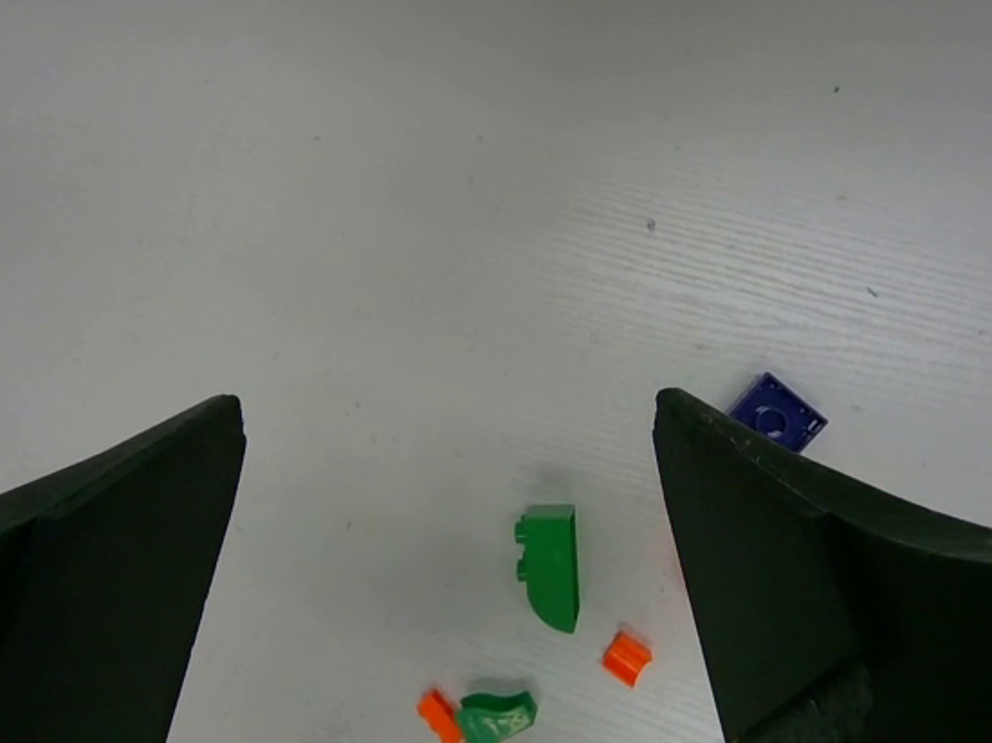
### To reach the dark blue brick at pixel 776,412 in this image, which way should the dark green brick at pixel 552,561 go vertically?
Up.

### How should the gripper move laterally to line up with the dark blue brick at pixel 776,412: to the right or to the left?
Right.

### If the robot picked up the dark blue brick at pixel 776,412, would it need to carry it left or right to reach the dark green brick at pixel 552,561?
Left.

